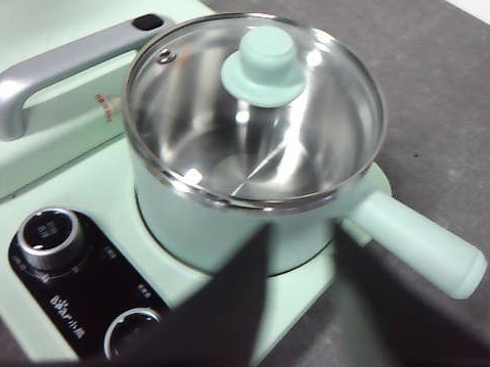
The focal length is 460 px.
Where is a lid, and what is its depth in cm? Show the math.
Location: (252, 111)
Endpoints: (124, 100), (384, 123)
Span in pixels = √((384 − 124)² + (123 − 100)²) = 261 px
Real span ≈ 15.5 cm
Distance from the camera = focal length × real span / span in pixels = 460 × 15.5 / 261 = 27.3 cm
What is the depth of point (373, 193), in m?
0.277
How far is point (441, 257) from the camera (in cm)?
26.0
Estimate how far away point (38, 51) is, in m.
0.350
